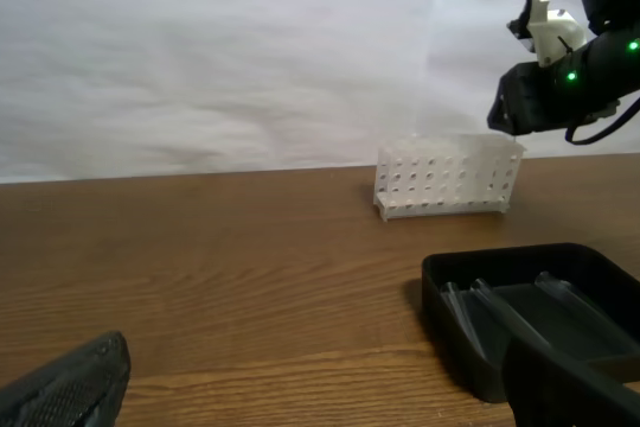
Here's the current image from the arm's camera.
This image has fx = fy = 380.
From where the picture was taken, the black tray seen at (618, 327) is about 33.9 cm away.
Measured sideways from the fingers, the position of the black tray seen at (618, 327) is 26.5 cm right.
